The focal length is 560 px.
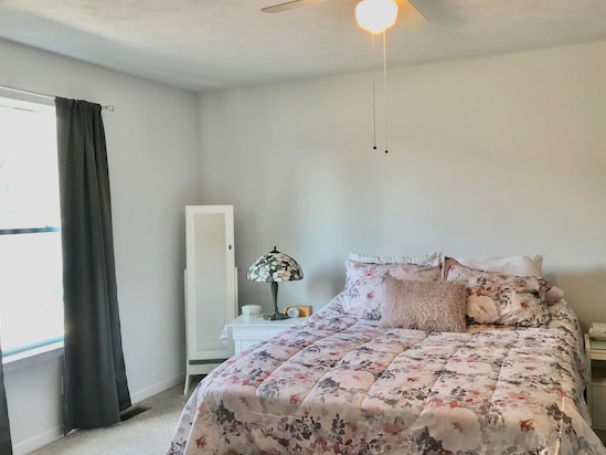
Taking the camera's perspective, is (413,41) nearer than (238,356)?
No

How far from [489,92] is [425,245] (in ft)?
3.72

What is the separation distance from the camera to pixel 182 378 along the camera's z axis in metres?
4.49

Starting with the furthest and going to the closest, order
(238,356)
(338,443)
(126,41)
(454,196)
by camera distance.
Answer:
(454,196) → (126,41) → (238,356) → (338,443)

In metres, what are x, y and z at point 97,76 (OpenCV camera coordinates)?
(-1.36, -1.00, 3.77)

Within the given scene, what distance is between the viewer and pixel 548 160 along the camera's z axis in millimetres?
3610

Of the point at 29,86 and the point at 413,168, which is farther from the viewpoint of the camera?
the point at 413,168

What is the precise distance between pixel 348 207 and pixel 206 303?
1300 mm

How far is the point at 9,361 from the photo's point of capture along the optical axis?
3137mm

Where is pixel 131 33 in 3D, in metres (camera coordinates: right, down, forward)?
(-0.92, -1.05, 3.07)

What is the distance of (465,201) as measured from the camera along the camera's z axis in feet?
12.6

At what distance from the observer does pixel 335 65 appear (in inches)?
153

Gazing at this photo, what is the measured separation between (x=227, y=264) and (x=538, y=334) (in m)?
2.34

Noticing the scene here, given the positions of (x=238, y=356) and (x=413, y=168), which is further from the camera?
(x=413, y=168)

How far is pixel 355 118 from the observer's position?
4.17 m

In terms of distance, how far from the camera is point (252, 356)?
2.58 metres

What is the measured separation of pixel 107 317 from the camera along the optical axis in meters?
3.58

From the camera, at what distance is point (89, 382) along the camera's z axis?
3.48 metres

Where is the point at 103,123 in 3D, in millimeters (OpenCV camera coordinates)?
(-1318, -689, 3757)

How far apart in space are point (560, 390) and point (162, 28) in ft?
8.34

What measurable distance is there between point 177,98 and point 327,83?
1213 millimetres

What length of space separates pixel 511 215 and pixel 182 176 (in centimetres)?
252

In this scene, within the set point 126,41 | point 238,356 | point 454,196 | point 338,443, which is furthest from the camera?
point 454,196
